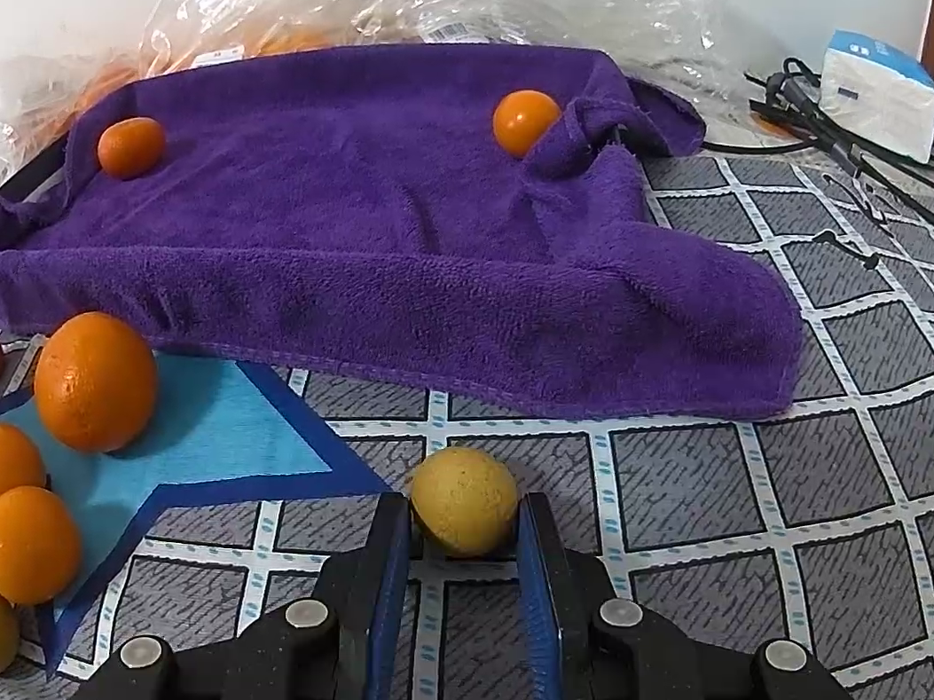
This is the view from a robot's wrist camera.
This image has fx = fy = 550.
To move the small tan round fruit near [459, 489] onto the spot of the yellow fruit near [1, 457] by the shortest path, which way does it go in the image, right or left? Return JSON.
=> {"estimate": "left"}
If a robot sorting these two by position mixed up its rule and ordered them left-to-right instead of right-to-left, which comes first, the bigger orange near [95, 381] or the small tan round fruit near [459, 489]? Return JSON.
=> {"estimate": "the bigger orange"}
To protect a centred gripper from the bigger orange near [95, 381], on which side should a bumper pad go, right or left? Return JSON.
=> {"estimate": "left"}
